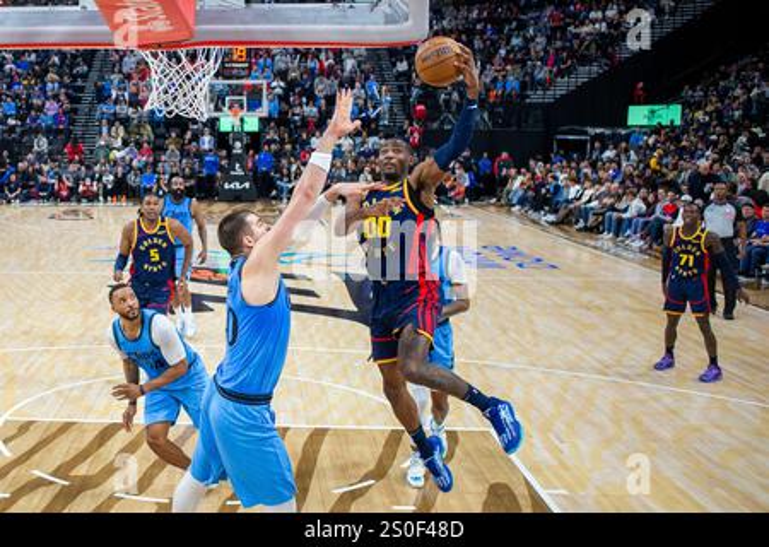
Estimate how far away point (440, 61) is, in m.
4.754
